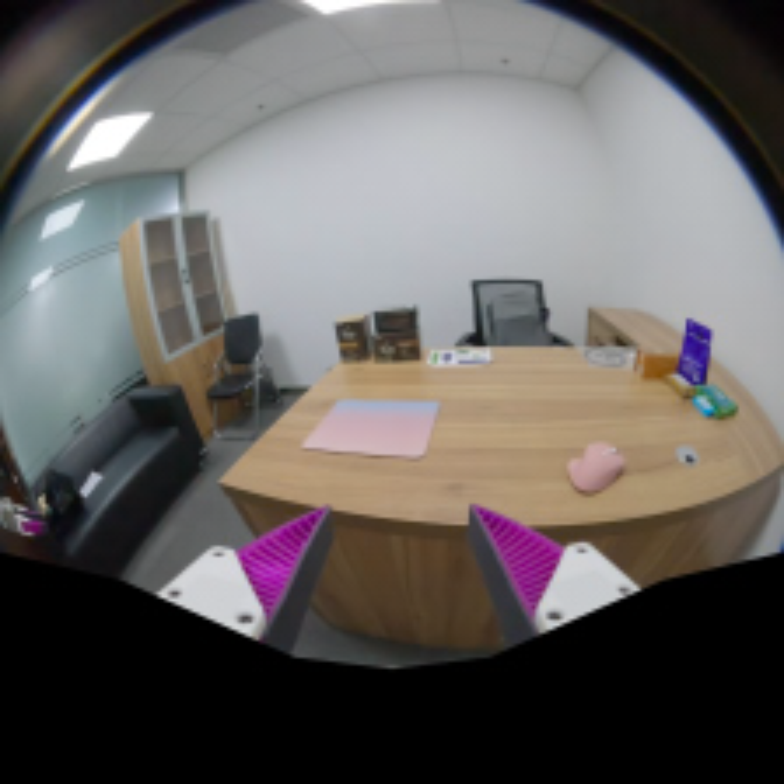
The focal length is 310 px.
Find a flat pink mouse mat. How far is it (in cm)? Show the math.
Pixel: (376, 428)
Edge pixels: (316, 428), (432, 428)
Size in the image = 432 - 316 = 116 px
True size ≈ 25.7 cm
Depth = focal length · true size / size in the image = 310 · 25.7 / 116 = 68.7 cm
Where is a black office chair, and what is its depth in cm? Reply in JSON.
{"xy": [516, 316], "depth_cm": 147.8}
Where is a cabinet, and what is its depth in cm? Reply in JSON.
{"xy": [176, 299], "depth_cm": 178.3}
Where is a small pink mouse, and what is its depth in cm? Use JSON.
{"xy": [596, 467], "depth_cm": 38.8}
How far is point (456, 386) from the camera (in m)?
0.78
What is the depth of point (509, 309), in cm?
149.5
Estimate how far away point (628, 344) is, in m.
1.00
